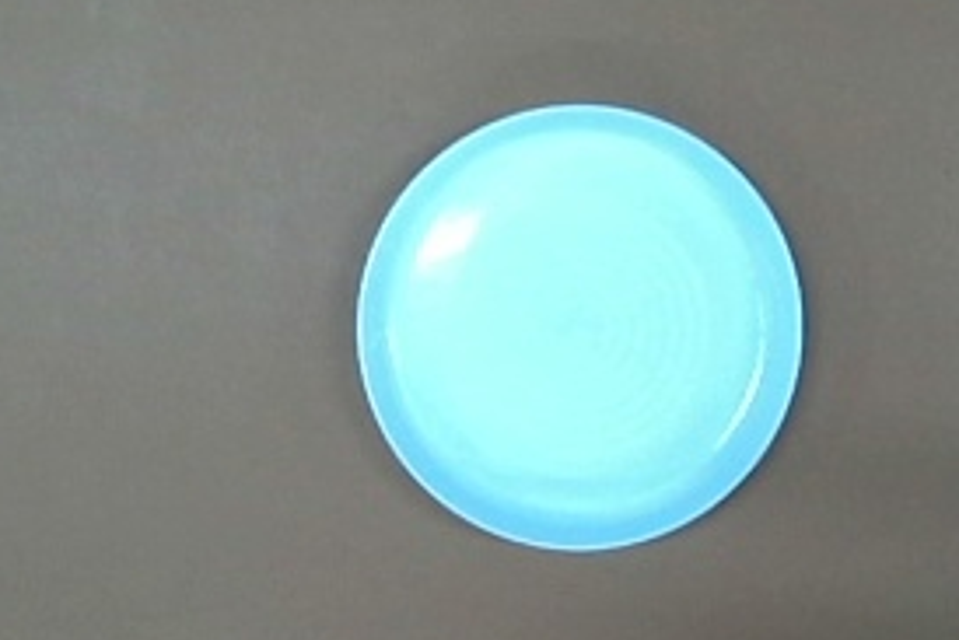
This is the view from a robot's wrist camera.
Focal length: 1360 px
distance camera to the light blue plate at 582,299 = 57.9 cm.
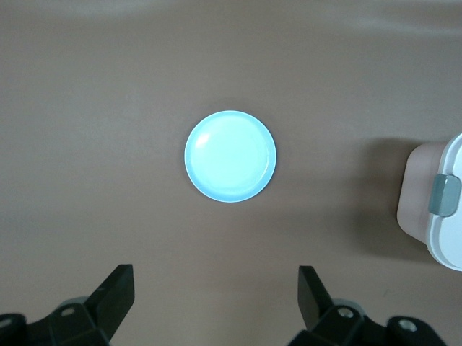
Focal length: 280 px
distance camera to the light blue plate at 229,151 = 57.9 cm.
